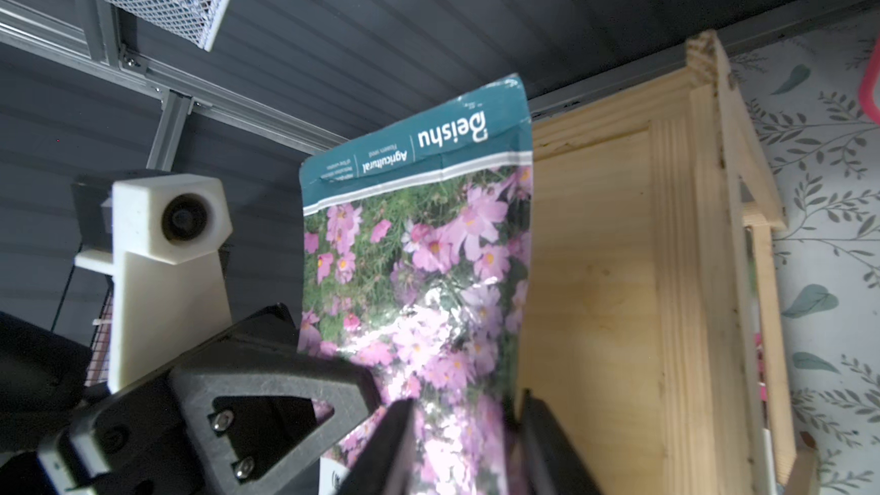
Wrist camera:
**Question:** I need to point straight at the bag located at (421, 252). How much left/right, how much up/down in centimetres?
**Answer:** Slide 1.8cm to the left and 2.7cm up.

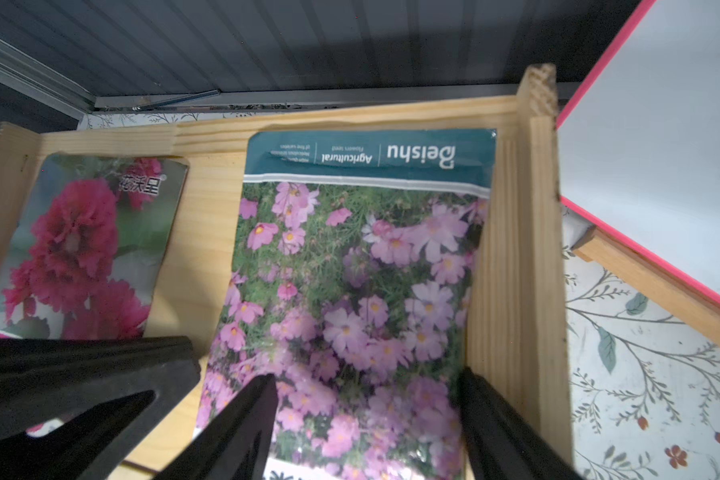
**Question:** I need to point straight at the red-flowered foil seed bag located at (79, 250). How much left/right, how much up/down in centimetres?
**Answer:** Slide 16.6cm to the left and 1.2cm up.

